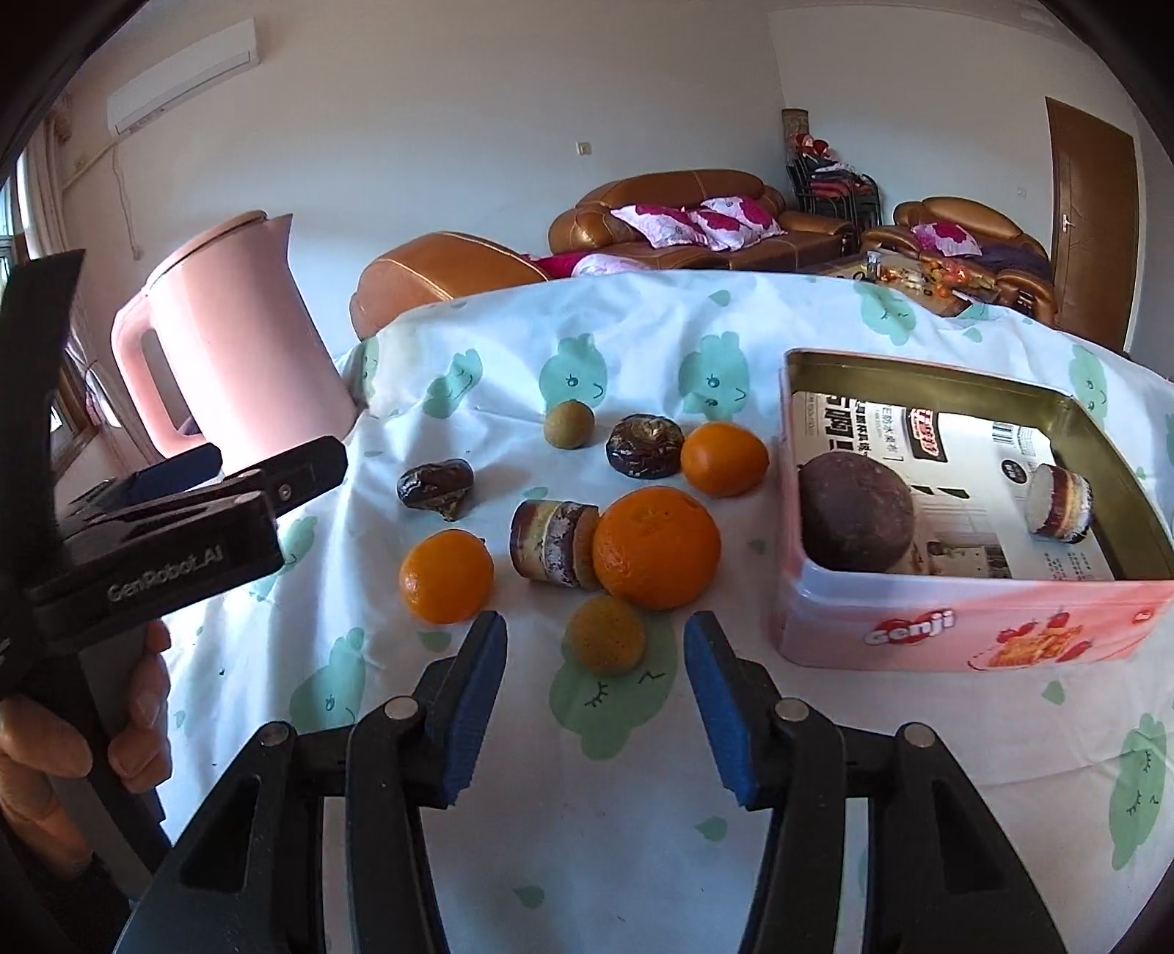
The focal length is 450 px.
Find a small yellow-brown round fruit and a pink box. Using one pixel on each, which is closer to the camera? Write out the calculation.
Small yellow-brown round fruit: pixel (605, 630), depth: about 14.4 cm
Pink box: pixel (837, 621), depth: about 11.6 cm
Comparison: 11.6 < 14.4
Answer: pink box
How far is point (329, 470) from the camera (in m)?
0.14
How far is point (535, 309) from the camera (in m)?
0.30
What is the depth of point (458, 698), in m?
0.08
